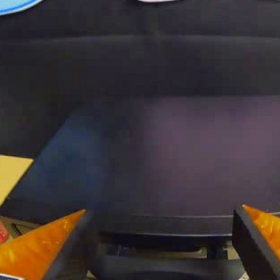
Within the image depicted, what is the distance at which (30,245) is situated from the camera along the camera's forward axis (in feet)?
0.372

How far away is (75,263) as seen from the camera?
0.375 ft

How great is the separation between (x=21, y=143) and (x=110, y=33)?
35.3 cm

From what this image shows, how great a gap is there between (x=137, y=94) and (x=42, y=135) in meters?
0.240

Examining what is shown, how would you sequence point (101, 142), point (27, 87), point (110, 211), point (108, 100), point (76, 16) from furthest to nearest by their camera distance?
point (27, 87), point (76, 16), point (108, 100), point (101, 142), point (110, 211)

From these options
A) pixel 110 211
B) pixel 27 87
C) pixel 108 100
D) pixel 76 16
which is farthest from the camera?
pixel 27 87

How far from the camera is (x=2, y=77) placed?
1.778 feet

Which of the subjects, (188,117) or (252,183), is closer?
(252,183)

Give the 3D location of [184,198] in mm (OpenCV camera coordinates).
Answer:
(31, 50, 210)

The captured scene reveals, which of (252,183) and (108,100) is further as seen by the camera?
(108,100)

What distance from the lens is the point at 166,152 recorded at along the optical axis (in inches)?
10.16

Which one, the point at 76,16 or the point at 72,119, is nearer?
the point at 72,119

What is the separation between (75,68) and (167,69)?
17.3 centimetres

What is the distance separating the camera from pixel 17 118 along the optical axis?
0.600m

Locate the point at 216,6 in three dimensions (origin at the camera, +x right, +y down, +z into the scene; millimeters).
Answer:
(132, -264, 447)

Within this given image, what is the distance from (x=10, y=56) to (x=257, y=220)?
1.789 feet

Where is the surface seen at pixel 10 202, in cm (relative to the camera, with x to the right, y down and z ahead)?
(-10.6, 6.2, 22.0)

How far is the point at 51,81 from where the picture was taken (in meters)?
0.543

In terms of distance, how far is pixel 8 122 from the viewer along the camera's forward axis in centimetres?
60.7

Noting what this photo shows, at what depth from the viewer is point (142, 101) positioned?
1.119 ft

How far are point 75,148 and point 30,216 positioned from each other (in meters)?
0.093

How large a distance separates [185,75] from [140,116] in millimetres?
252

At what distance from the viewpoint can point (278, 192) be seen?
0.198 meters
